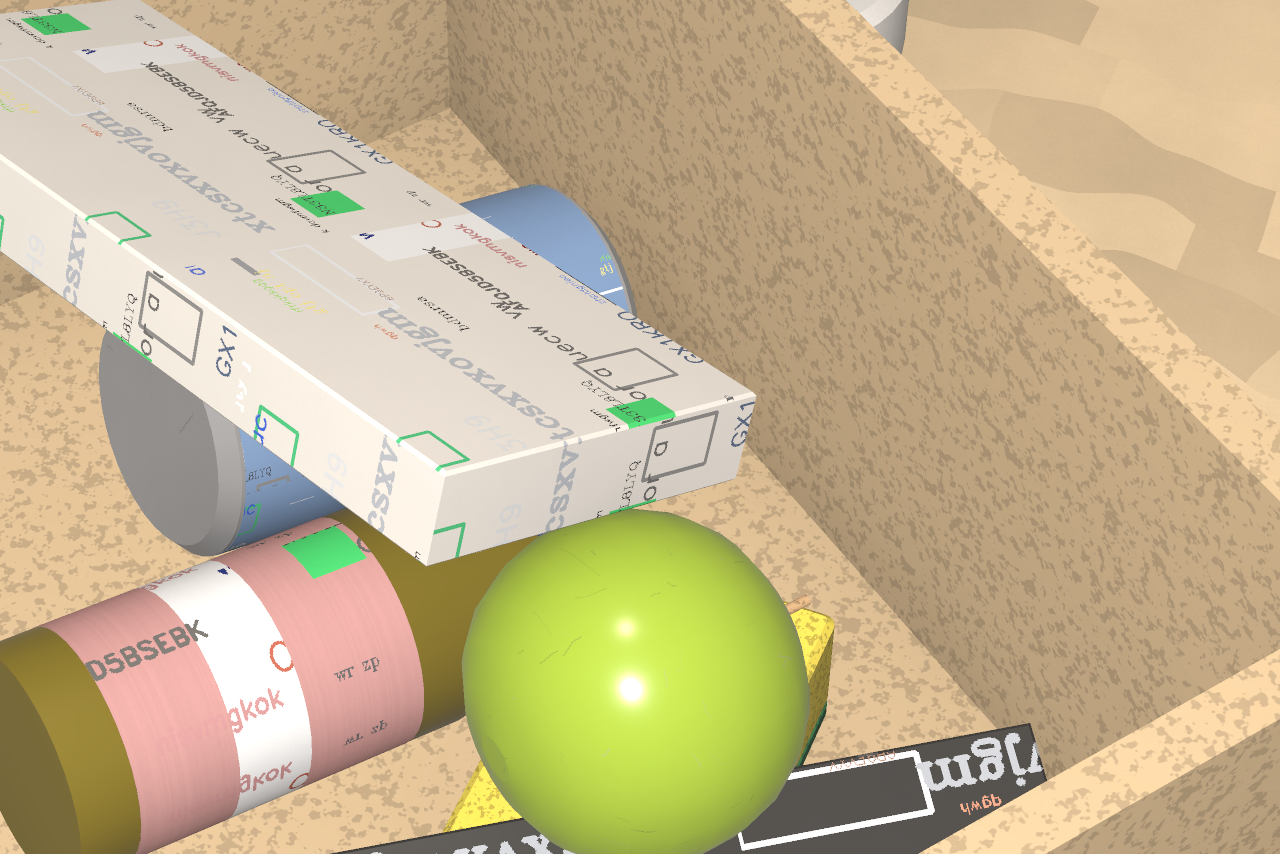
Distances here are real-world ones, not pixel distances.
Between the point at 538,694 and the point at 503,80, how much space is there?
0.315 meters

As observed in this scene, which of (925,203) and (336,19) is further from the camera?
(336,19)

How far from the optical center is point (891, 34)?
1022 millimetres

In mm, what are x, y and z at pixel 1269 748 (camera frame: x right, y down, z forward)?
(127, 65, 684)

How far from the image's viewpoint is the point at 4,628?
0.895 meters

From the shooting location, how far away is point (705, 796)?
0.709 meters

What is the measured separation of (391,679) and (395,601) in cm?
1.8

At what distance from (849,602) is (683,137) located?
0.430 feet

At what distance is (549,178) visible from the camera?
98.1 centimetres

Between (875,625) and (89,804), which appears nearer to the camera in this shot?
(89,804)

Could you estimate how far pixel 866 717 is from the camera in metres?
0.881

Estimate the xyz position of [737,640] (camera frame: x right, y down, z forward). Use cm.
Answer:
(2.0, 4.4, 70.8)

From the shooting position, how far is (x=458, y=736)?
87.5cm

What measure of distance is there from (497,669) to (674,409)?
6.9 cm

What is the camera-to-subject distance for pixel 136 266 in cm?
74.6

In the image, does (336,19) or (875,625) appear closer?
(875,625)

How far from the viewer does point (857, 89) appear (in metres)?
0.797
